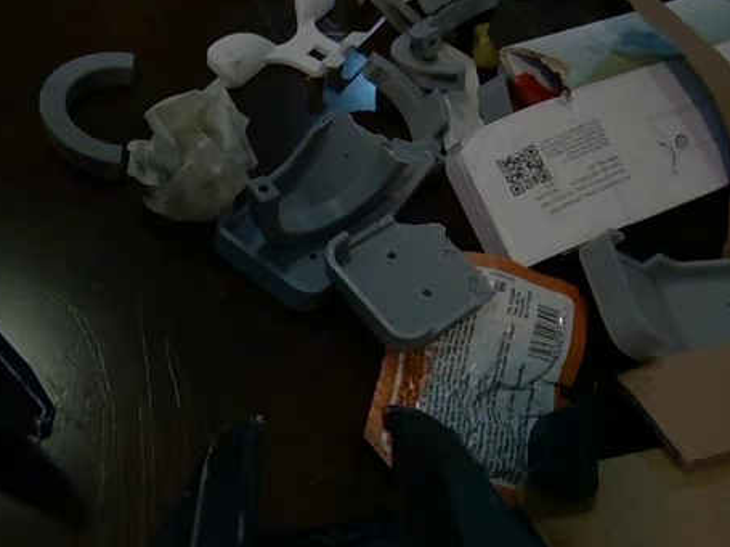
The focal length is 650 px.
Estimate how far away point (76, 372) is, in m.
0.200
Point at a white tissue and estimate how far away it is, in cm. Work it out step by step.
Location: (194, 162)
Opposite edges: (164, 100), (222, 210)
Apparent size = √((222 − 164)² + (210 − 100)²) = 124 px
Actual size ≈ 4.3 cm
Distance from the camera = focal length × actual size ÷ apparent size = 650 × 4.3 ÷ 124 = 22.5 cm
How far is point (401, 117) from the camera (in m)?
0.301
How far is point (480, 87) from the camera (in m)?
0.282
